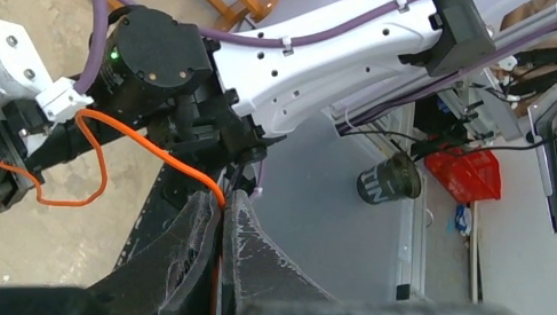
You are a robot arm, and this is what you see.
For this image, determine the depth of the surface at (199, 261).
It's 9.0 cm away.
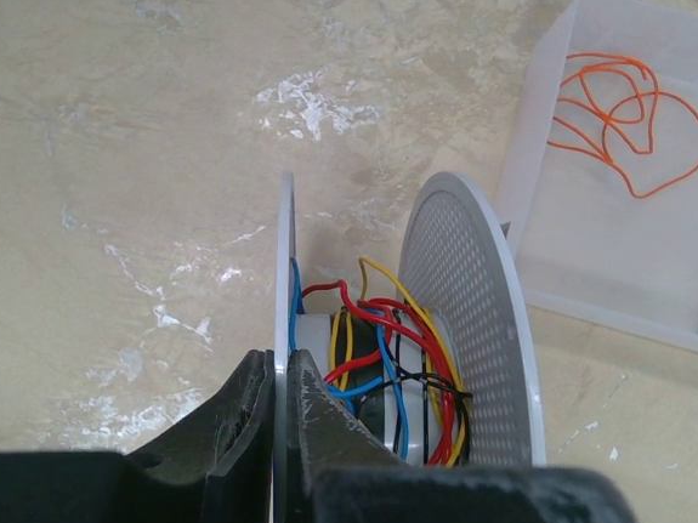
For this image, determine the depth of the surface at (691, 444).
It's 33.5 cm away.
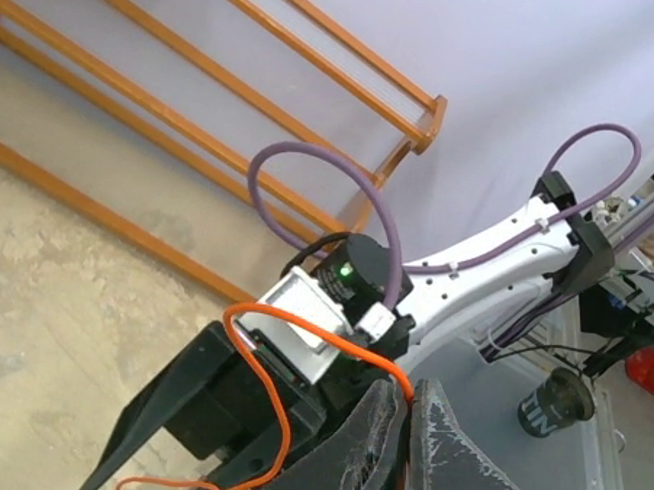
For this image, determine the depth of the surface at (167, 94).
It's 84.1 cm away.
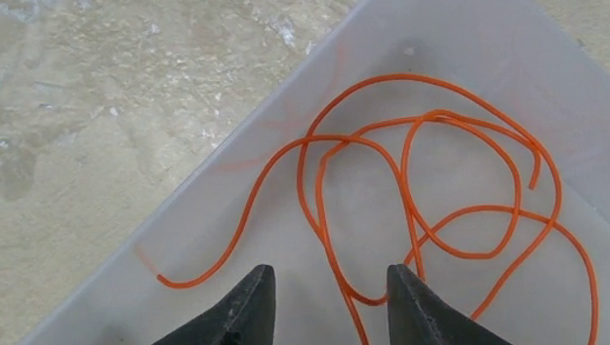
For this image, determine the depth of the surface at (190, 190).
It's 17.4 cm away.
